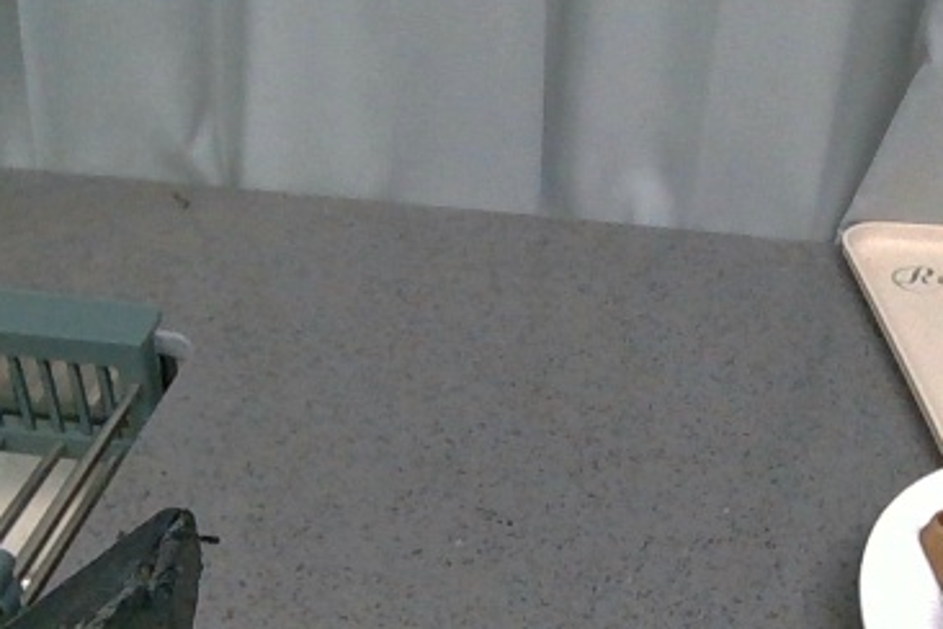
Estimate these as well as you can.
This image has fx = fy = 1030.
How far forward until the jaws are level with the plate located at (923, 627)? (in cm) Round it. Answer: 20 cm
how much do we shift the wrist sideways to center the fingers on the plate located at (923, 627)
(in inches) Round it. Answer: 5 in right
